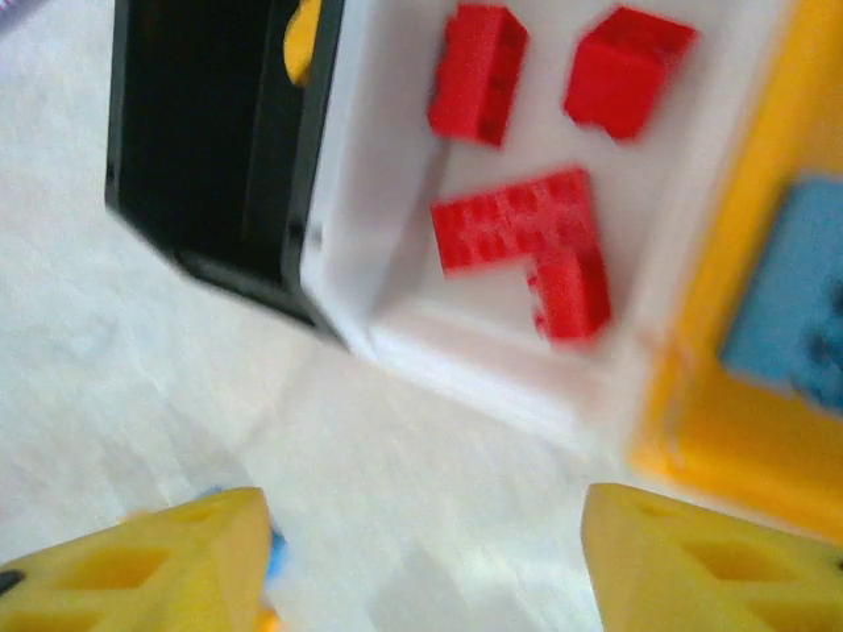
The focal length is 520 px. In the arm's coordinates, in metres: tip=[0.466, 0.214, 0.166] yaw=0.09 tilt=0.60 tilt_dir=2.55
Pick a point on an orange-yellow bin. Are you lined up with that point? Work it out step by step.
Orange-yellow bin: at (711, 448)
Spot straight below the gripper: (563, 385)
Offset right in the picture ≈ 0.049 m
Offset up in the picture ≈ -0.015 m
Picture right, in the arm's axes = (cos(yaw), sin(yaw)) = (cos(0.09), sin(0.09)) = (0.996, 0.090)
Picture up, in the arm's axes = (-sin(yaw), cos(yaw)) = (-0.090, 0.996)
Move = offset right × picture right + offset up × picture up = 0.049 × (0.996, 0.090) + (-0.015) × (-0.090, 0.996) = (0.050, -0.011) m
Target = tip + move = (0.466, 0.214) + (0.050, -0.011) = (0.516, 0.203) m
Distance to move = √(0.050² + (-0.011)²) = 0.051 m
Lined up (within 0.02 m)? 0.051 ≥ 0.02, so no
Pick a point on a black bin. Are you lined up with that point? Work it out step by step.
Black bin: at (198, 132)
Spot straight below the gripper: (563, 385)
Offset right in the picture ≈ -0.179 m
Offset up in the picture ≈ 0.114 m
Picture right, in the arm's axes = (cos(yaw), sin(yaw)) = (cos(0.09), sin(0.09)) = (0.996, 0.090)
Picture up, in the arm's axes = (-sin(yaw), cos(yaw)) = (-0.090, 0.996)
Move = offset right × picture right + offset up × picture up = -0.179 × (0.996, 0.090) + 0.114 × (-0.090, 0.996) = (-0.189, 0.097) m
Target = tip + move = (0.466, 0.214) + (-0.189, 0.097) = (0.277, 0.311) m
Distance to move = √((-0.189)² + 0.097²) = 0.212 m
Lined up (within 0.02 m)? 0.212 ≥ 0.02, so no
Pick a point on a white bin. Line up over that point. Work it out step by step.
White bin: at (382, 171)
Spot straight below the gripper: (563, 385)
Offset right in the picture ≈ -0.063 m
Offset up in the picture ≈ 0.081 m
Picture right, in the arm's axes = (cos(yaw), sin(yaw)) = (cos(0.09), sin(0.09)) = (0.996, 0.090)
Picture up, in the arm's axes = (-sin(yaw), cos(yaw)) = (-0.090, 0.996)
Move = offset right × picture right + offset up × picture up = -0.063 × (0.996, 0.090) + 0.081 × (-0.090, 0.996) = (-0.070, 0.075) m
Target = tip + move = (0.466, 0.214) + (-0.070, 0.075) = (0.396, 0.289) m
Distance to move = √((-0.070)² + 0.075²) = 0.103 m
Lined up before moving (within 0.02 m)? 0.103 ≥ 0.02, so no
